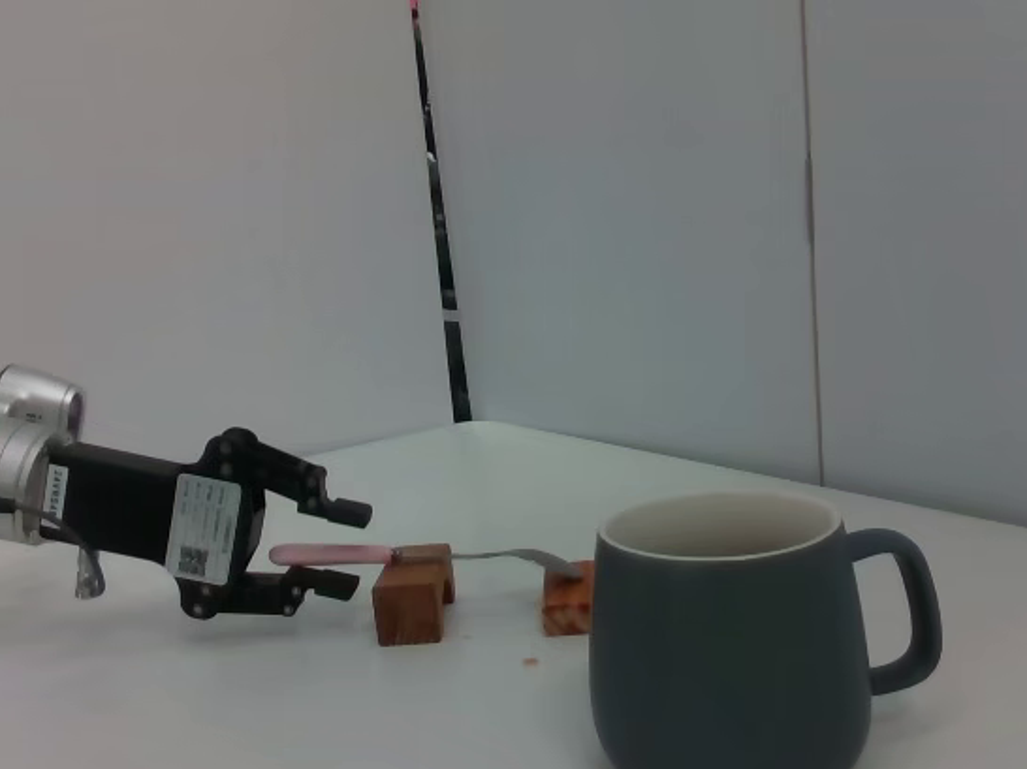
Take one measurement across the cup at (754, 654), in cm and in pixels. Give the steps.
Actual size ~ 12.7 cm
Opposite edges: (591, 654), (939, 654)
Size in the image = 939 - 591 = 348 px
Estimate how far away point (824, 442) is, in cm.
71.8
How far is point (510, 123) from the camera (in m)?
0.892
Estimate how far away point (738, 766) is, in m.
0.355
